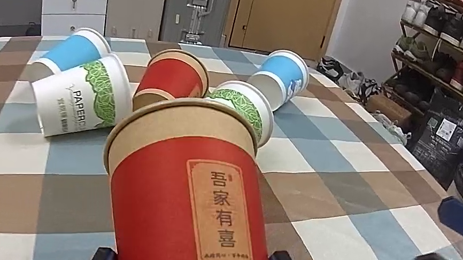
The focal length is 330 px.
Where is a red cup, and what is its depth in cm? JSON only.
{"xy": [187, 210], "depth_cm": 10.8}
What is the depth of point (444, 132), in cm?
135.6
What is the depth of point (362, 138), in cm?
48.4
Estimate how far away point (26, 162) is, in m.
0.290
